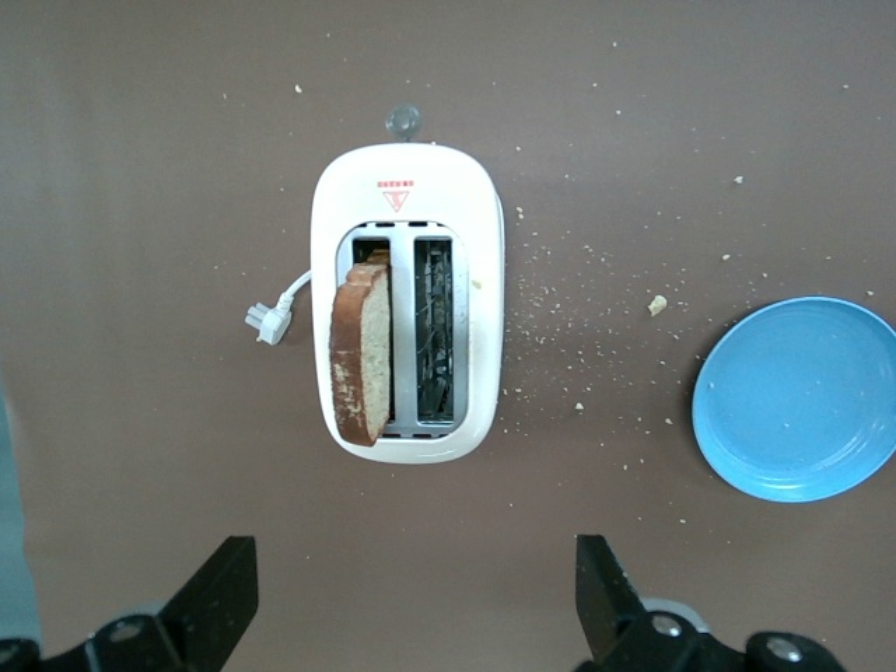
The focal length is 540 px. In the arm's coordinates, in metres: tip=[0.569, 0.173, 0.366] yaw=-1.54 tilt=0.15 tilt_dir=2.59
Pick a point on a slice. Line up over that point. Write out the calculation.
Slice: pixel (361, 321)
Where the gripper would land: (464, 365)
Offset right in the picture: about -0.053 m
Offset up in the picture: about 0.043 m
Picture right, in the arm's axes = (cos(yaw), sin(yaw)) = (cos(-1.54), sin(-1.54)) = (0.031, -1.000)
Picture up, in the arm's axes = (-sin(yaw), cos(yaw)) = (1.000, 0.031)
Move = offset right * picture right + offset up * picture up = -0.053 * (0.031, -1.000) + 0.043 * (1.000, 0.031) = (0.041, 0.054) m
Target = tip + move = (0.569, 0.173) + (0.041, 0.054) = (0.610, 0.227) m
Distance to move = sqrt(0.041^2 + 0.054^2) = 0.068 m
Already lined up (within 0.02 m)? 0.068 >= 0.02, so no
